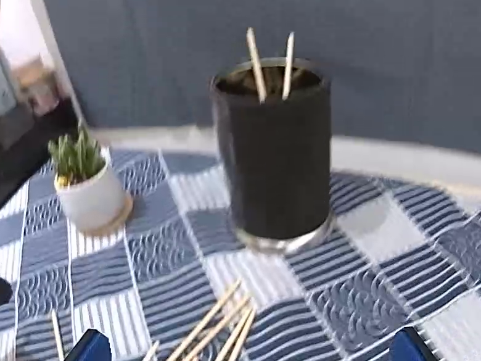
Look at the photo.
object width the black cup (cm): 9.7
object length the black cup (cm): 19.4
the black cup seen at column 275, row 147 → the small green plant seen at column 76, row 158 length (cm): 23.1
